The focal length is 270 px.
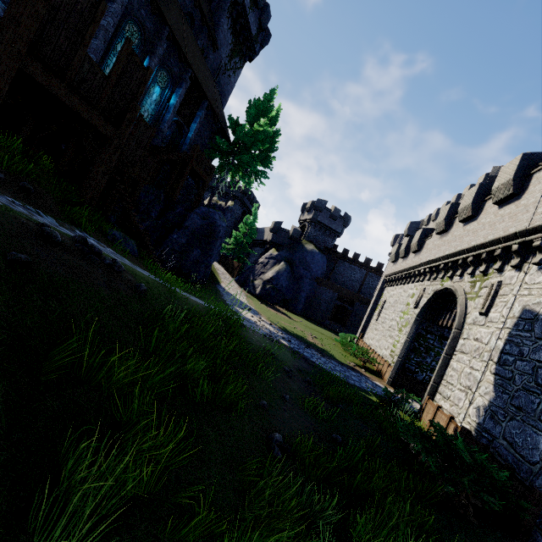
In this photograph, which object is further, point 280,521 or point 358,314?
point 358,314

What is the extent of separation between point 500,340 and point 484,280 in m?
3.38

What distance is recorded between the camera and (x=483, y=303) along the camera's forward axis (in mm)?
11016

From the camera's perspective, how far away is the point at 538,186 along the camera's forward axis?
10.2m

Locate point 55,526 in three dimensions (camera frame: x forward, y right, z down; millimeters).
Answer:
(1919, -1526, 1808)

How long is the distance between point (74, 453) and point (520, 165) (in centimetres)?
1611

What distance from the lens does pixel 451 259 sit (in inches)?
589

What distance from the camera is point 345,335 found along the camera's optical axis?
26.0 metres

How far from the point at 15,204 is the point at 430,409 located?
14.8 metres

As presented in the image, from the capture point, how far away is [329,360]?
16109 mm

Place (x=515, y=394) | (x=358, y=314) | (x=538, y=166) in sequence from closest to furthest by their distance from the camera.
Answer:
(x=515, y=394) → (x=538, y=166) → (x=358, y=314)

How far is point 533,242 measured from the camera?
9.60 metres

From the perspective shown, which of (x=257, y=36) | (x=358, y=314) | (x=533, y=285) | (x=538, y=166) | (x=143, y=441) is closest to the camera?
(x=143, y=441)

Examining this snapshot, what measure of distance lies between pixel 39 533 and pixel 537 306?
39.6ft

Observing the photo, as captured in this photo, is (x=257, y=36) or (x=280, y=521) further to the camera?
(x=257, y=36)

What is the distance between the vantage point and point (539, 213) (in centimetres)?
953

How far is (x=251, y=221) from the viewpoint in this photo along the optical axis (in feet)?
126

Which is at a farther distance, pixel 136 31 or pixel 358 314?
pixel 358 314

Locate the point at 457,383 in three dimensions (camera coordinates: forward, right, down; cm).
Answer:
(1063, 733, 440)

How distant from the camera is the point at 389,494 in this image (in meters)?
5.23

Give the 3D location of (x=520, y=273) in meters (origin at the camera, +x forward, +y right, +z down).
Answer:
(9.89, 9.10, 0.11)

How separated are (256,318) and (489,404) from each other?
13.1 metres

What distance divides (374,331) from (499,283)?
15.8m
